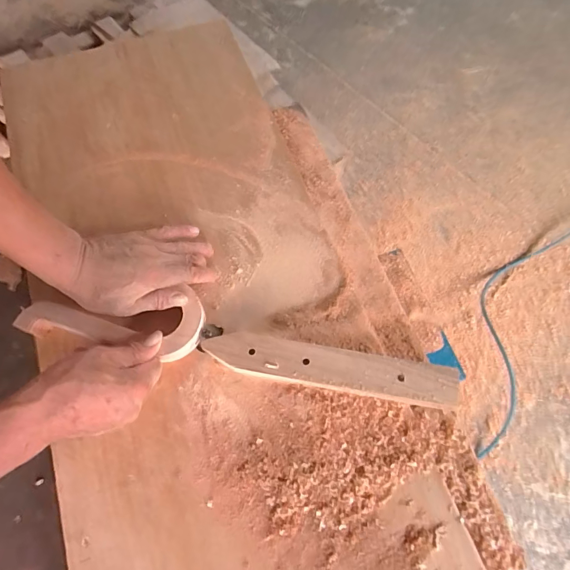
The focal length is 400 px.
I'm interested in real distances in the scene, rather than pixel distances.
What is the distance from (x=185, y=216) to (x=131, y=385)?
243 millimetres

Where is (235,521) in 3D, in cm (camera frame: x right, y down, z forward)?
(-4.8, 23.2, 39.6)

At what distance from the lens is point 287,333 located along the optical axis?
0.46m

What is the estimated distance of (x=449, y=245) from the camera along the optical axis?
1393 millimetres

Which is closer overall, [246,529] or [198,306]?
[246,529]

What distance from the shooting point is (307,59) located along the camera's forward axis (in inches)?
67.59

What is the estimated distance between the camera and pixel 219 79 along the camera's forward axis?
24.34 inches

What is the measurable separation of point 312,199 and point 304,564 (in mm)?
417

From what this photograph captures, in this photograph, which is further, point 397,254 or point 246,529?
point 397,254

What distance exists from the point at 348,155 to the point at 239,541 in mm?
1374

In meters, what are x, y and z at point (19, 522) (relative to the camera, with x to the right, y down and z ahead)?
(-0.267, 0.239, 0.408)

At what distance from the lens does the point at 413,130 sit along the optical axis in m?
1.57

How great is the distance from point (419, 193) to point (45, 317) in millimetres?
1317

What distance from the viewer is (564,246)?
4.522 feet

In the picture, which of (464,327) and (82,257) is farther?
(464,327)

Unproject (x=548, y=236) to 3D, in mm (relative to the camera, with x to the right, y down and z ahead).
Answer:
(906, -168, 1392)

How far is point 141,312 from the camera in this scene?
449 millimetres

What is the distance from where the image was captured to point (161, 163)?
560 millimetres

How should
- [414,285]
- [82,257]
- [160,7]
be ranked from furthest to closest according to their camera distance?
1. [160,7]
2. [414,285]
3. [82,257]

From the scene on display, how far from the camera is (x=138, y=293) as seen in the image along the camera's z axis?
1.413 feet

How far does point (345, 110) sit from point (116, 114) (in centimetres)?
119.6

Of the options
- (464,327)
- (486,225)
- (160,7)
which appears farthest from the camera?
(160,7)

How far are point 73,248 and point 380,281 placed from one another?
35.1 cm
